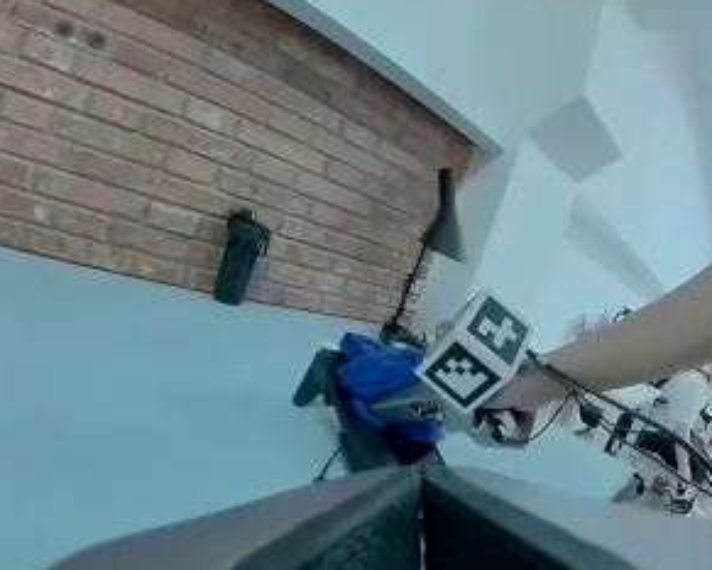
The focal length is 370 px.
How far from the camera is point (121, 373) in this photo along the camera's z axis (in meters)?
0.43

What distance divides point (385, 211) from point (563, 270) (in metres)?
1.34

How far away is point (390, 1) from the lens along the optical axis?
2.380ft

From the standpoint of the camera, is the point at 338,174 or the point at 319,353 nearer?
the point at 319,353

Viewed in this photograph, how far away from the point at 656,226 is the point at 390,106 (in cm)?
224.3

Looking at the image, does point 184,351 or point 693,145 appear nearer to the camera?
point 184,351

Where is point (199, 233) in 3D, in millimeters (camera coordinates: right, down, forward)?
(-363, -117, 842)

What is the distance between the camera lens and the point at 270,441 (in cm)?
40.8

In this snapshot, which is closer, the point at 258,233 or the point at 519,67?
the point at 258,233

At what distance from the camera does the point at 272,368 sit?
1.998 ft

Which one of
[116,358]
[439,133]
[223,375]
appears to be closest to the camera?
[116,358]

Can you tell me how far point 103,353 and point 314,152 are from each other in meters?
0.67

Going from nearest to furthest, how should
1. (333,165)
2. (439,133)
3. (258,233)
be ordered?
(258,233)
(333,165)
(439,133)

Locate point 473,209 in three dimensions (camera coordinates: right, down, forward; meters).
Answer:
(0.380, -0.251, 1.148)

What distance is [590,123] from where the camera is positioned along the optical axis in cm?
96.7

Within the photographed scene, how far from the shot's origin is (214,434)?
0.39 metres

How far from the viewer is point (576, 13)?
91.7cm

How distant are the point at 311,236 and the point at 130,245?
1.429ft

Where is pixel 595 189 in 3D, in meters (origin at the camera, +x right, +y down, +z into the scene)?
(1.136, -0.467, 1.501)

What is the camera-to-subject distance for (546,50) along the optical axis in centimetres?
98.5

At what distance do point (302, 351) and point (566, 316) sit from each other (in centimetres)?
188.4

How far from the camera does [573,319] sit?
206.5cm

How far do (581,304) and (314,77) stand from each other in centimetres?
206.4
